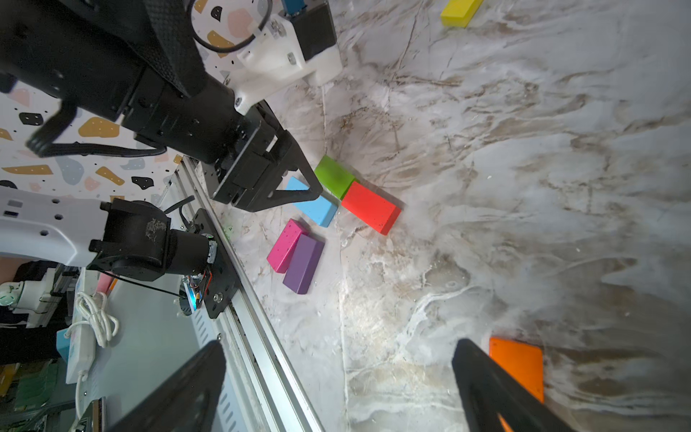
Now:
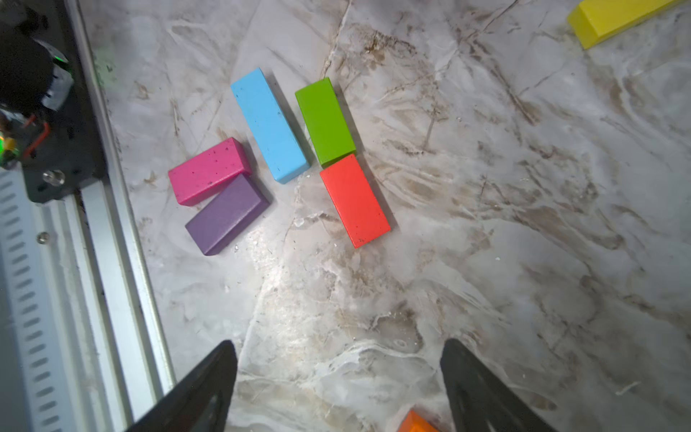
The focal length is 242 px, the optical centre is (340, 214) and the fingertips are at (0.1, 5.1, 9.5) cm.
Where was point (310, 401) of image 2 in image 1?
[405, 371]
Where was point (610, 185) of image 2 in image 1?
[543, 73]
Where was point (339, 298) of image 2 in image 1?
[391, 277]
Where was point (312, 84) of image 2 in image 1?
[319, 163]
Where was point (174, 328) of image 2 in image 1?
[297, 360]
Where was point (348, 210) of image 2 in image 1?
[369, 215]
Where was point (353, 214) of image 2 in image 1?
[373, 216]
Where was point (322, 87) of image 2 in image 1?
[325, 161]
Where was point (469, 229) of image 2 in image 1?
[455, 173]
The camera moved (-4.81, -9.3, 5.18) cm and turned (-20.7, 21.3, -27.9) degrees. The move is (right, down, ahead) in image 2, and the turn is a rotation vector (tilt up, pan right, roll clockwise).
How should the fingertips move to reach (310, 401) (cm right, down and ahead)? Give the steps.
In image 1: (405, 371)
Lens distortion: small
Without the rotation = (405, 371) rotated by (20.7, -21.3, 27.9) degrees = (262, 260)
Shift in y = 260 − 401 = -141 px
Pixels from centre = 260 − 214 = 46 px
Depth = (focal length × move down − pixels from centre × move ahead) ÷ shift = (242 × (-9.3) − 46 × 5.18) ÷ (-141) = (-2250.6 − 238.28) ÷ (-141) = -2488.88 ÷ (-141) = 17.7 cm
Right of the camera ≈ -2.2 cm
Down from the camera ≈ 12.7 cm
Offset = (right, down, depth) − fingertips = (-2.2, 12.7, 17.7) − (0.1, 5.1, 9.5) = (-2.3, 7.6, 8.2) cm
If I closed now, would that point be between the fingertips? no
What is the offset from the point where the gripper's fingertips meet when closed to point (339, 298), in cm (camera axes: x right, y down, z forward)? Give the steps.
In image 1: (391, 277)
Lens distortion: small
Without the rotation = (391, 277) rotated by (20.7, -21.3, 27.9) degrees = (289, 185)
Shift in y = 185 − 298 = -113 px
Pixels from centre = 185 − 214 = -29 px
Depth = (focal length × move down − pixels from centre × move ahead) ÷ shift = (242 × (-9.3) − (-29) × 5.18) ÷ (-113) = (-2250.6 − (-150.22)) ÷ (-113) = -2100.38 ÷ (-113) = 18.6 cm
Right of the camera ≈ -0.1 cm
Down from the camera ≈ 6.1 cm
Offset = (right, down, depth) − fingertips = (-0.1, 6.1, 18.6) − (0.1, 5.1, 9.5) = (-0.2, 1.0, 9.1) cm
If I closed now, would that point be between the fingertips? no
